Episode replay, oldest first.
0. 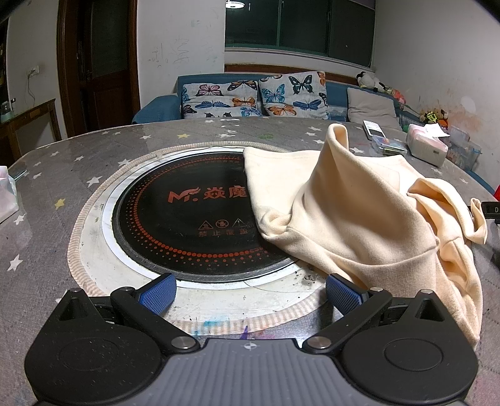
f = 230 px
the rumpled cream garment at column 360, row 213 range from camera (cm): 16.6
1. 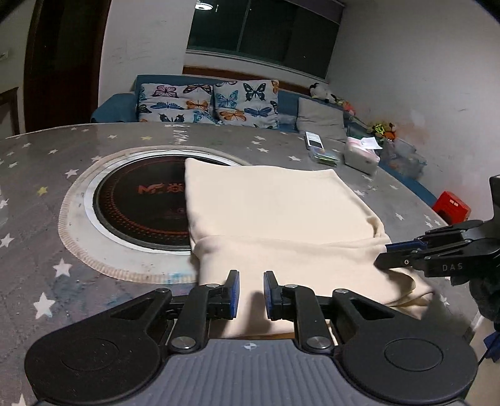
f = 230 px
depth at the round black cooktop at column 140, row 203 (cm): 26.6
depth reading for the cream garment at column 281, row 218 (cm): 28.8
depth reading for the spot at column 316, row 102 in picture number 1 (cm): 214.8
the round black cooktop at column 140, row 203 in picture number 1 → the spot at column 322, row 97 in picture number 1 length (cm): 257.0
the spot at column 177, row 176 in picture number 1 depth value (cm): 33.5
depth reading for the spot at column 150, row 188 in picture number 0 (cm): 26.1
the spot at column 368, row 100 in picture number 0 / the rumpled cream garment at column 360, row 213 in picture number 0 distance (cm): 230.6
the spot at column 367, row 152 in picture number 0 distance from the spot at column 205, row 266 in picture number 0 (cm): 36.5
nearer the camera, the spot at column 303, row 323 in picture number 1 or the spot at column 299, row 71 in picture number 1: spot at column 303, row 323 in picture number 1
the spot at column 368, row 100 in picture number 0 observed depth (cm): 186.0
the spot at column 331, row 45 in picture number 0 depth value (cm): 221.9
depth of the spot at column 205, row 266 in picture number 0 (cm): 17.2
